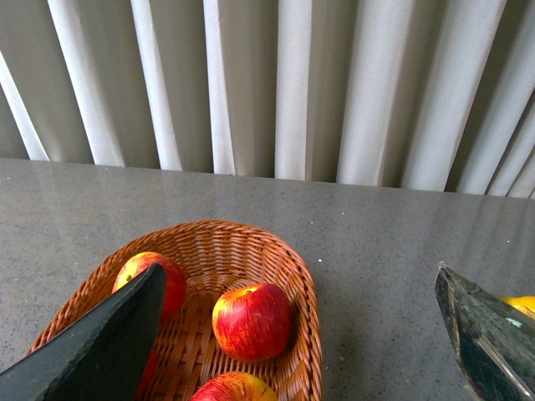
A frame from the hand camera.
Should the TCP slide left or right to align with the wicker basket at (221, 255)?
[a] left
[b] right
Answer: a
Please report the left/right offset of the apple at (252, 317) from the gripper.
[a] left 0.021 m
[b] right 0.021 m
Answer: a
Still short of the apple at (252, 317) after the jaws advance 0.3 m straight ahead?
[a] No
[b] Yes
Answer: a
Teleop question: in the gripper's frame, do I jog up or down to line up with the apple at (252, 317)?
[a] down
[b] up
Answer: a
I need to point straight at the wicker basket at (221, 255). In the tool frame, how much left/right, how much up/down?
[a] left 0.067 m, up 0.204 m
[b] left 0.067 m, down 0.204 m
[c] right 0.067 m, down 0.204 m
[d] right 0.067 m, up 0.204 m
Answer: b
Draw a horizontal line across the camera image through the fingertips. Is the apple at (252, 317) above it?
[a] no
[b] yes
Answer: a
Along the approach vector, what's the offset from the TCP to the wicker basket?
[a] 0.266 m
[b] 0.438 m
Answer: a
